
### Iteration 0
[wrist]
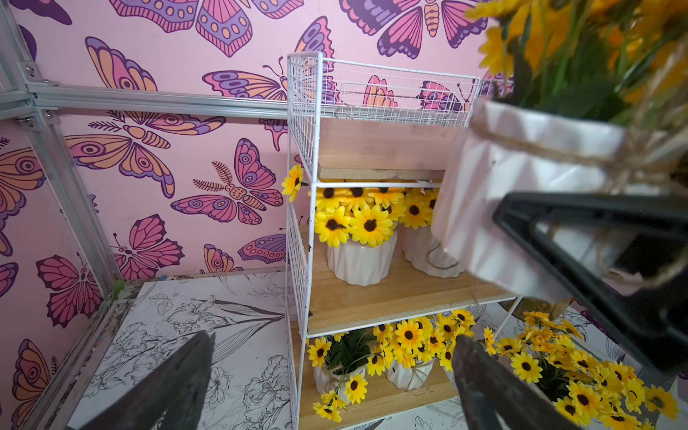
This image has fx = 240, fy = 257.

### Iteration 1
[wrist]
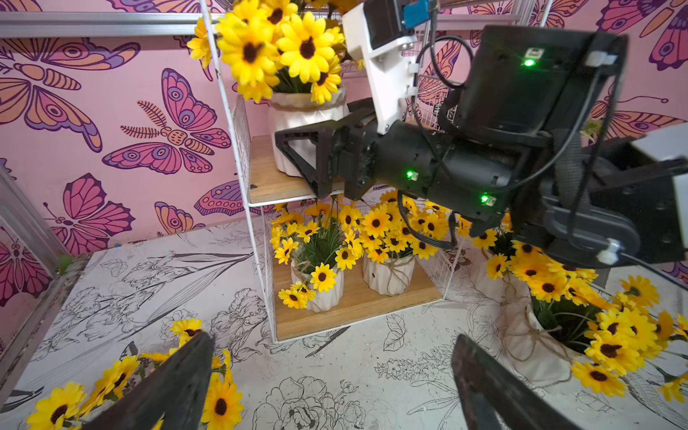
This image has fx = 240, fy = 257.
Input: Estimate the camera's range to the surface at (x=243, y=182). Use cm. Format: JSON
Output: {"result_cm": 23.3}
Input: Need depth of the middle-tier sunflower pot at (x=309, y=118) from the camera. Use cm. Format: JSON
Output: {"result_cm": 24.6}
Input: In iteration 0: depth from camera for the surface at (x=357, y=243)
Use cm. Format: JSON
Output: {"result_cm": 28.4}
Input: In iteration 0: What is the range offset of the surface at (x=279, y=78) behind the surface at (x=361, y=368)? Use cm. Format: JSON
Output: {"result_cm": 13.9}
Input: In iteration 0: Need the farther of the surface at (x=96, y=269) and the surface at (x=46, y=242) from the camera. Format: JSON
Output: {"result": "surface at (x=96, y=269)"}
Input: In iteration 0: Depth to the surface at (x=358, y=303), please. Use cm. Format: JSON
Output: {"result_cm": 28.9}
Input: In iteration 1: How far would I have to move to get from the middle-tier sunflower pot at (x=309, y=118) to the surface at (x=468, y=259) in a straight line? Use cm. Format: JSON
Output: {"result_cm": 45.6}
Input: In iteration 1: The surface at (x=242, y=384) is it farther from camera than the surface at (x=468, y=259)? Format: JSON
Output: {"result": false}
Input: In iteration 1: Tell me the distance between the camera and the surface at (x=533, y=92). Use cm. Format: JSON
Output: {"result_cm": 14.1}
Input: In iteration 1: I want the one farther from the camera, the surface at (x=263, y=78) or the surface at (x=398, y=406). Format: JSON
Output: {"result": "surface at (x=398, y=406)"}
